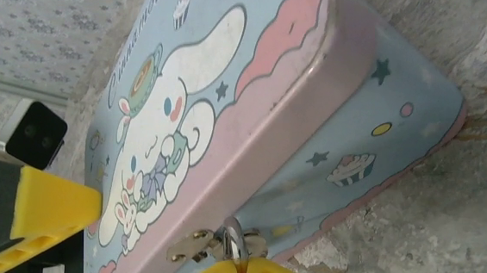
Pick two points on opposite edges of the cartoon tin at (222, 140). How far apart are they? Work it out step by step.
True size ≈ 13.8 cm
Endpoints: (134, 24), (303, 246)
Size in the image = √((303 − 134)² + (246 − 24)²) = 279 px
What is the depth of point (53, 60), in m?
0.75
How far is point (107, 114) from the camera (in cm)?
19.1
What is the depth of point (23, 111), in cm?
22.6
